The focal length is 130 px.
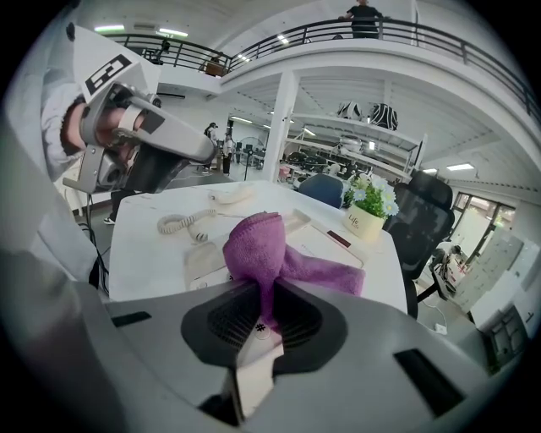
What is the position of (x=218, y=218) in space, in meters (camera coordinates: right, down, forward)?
(-0.122, 0.010, 0.294)

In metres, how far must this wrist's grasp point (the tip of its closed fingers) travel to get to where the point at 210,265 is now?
0.077

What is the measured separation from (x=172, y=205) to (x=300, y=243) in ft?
1.135

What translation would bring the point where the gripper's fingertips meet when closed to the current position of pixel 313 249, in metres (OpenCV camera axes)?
(0.065, -0.006, 0.054)

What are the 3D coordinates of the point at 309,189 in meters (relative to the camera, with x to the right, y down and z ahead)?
(0.386, -0.244, 1.168)

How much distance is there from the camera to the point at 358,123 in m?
1.192

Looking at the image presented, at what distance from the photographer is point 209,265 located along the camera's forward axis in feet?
0.474

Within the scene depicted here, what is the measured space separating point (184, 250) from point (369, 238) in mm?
460

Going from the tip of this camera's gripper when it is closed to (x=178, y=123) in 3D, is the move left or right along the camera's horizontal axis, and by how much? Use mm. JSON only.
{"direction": "left", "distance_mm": 75}

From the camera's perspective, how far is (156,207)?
0.274 meters

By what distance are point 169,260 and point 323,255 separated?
220mm

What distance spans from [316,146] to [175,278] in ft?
6.710

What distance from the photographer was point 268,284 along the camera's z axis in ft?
0.305

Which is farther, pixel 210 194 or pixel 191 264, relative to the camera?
pixel 210 194

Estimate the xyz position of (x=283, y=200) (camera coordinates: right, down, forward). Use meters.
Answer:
(0.056, -0.054, 0.491)

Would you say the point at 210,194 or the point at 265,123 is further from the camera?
the point at 265,123

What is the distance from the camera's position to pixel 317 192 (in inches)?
44.44

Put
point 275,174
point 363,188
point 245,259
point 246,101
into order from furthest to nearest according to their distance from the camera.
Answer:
point 246,101 > point 275,174 > point 363,188 > point 245,259

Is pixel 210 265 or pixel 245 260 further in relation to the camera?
pixel 210 265

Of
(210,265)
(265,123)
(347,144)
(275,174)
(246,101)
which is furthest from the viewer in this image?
(265,123)

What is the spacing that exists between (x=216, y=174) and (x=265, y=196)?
12.026ft

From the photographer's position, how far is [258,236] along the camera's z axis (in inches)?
3.73

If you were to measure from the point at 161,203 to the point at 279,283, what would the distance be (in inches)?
15.25

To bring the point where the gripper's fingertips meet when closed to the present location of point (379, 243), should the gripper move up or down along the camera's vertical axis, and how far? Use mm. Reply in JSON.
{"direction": "down", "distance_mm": 39}

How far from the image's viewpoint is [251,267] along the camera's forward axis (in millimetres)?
94

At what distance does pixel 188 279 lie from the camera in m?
0.128

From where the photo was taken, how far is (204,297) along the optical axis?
64 millimetres
